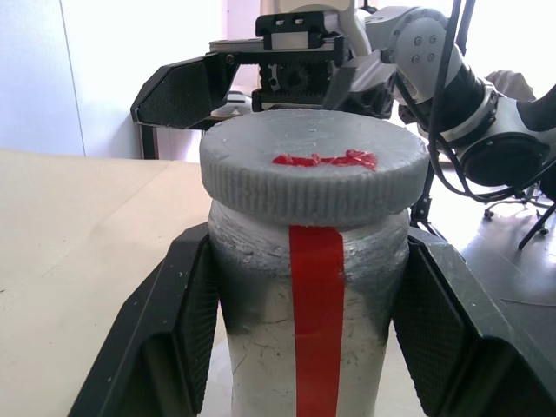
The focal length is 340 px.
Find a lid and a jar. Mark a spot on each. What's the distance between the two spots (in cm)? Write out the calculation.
Lid: pixel (312, 175), depth ≈ 5.8 cm
Jar: pixel (312, 348), depth ≈ 7.3 cm
Difference across the image ≈ 3.6 cm
Depth difference = 7.3 - 5.8 = 1.5 cm
Straight-line distance = sqrt(difference across the image^2 + depth difference^2) = sqrt(3.6^2 + 1.5^2) = 3.9 cm
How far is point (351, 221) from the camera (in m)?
0.060
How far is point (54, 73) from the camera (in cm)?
81.7
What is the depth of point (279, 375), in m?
0.079
